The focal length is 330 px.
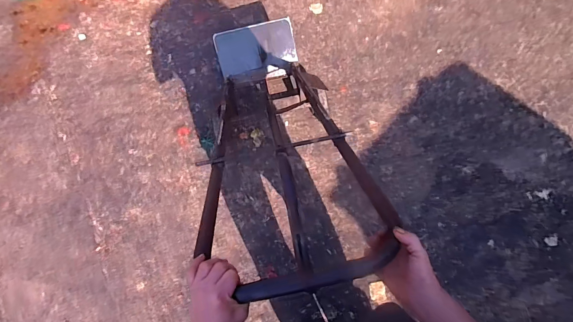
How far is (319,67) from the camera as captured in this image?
1.777m

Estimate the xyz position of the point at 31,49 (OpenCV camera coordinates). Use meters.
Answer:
(-1.513, -0.666, 1.948)

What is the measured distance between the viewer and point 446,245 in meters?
1.365

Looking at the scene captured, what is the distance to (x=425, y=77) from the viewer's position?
1.701 metres

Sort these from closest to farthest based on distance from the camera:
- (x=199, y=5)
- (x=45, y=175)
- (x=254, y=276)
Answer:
1. (x=254, y=276)
2. (x=45, y=175)
3. (x=199, y=5)

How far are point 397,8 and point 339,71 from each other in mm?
548

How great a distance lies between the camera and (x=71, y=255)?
1.496 m

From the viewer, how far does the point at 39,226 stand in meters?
1.554

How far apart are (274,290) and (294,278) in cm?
3.9

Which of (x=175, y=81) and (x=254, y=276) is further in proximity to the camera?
(x=175, y=81)

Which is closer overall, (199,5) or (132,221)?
(132,221)

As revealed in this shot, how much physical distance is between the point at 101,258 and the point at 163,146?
58.1cm

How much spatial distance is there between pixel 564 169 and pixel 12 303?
8.250 ft

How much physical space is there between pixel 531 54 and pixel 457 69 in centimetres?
39.8

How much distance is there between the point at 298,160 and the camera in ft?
5.204

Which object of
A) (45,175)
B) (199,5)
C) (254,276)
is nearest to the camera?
(254,276)

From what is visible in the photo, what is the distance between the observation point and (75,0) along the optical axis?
2043 mm

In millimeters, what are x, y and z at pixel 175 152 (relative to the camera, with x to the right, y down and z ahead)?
(-556, -42, 1640)

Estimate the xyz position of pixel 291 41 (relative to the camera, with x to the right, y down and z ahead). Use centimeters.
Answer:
(2.6, -57.2, 156.4)

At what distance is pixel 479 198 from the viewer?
1503 millimetres

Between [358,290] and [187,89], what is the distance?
1.311 metres

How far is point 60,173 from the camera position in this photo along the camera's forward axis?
1.656 m
